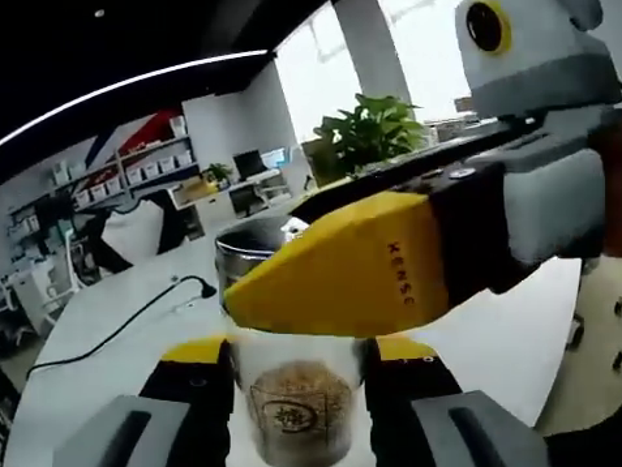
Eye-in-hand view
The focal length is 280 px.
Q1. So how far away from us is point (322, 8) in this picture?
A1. Roughly 8.2 feet.

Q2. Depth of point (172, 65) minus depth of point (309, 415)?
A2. Point (172, 65) is farther by 9.0 feet.

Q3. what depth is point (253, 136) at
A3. Estimated at 17.2 feet.

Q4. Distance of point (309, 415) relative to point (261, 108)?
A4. Roughly 17.7 feet in a straight line.

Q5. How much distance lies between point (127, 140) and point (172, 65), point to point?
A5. Roughly 7.1 feet.

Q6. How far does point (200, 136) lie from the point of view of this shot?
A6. The camera is 15.4 feet from point (200, 136).

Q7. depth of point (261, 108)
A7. 15.7 feet from the camera.

